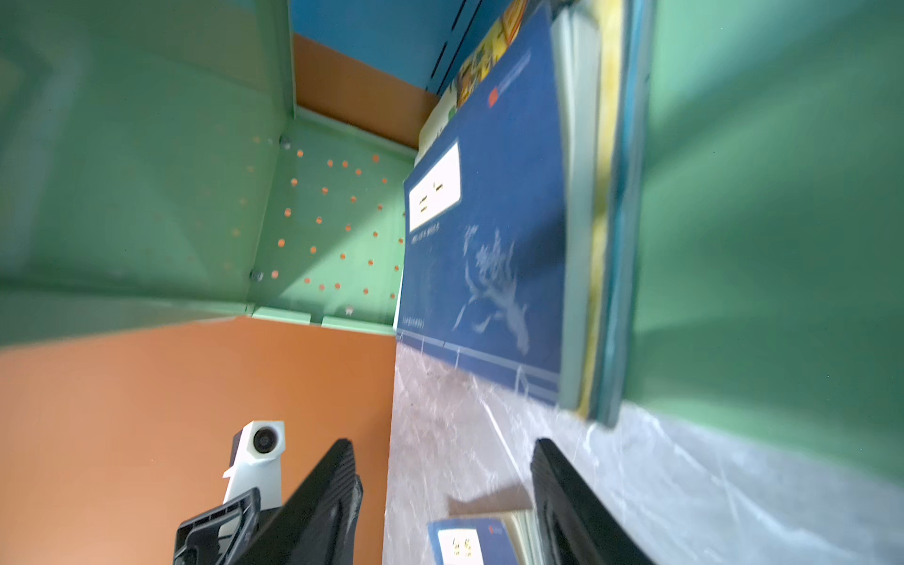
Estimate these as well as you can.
the navy book located at (x=485, y=187) lateral side vs the fingertips	right
the navy book located at (x=485, y=187) forward separation from the fingertips along the gripper's pointing direction	9 cm
